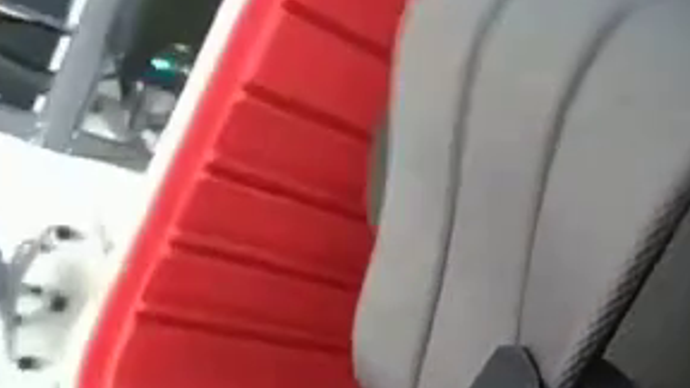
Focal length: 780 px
Looking through the camera, the surface at (252, 341) is about 32 centimetres away.
A straight line from the surface at (144, 197) to the surface at (286, 197) would be 5 centimetres long.
The surface at (410, 171) has a depth from the camera of 13 centimetres.
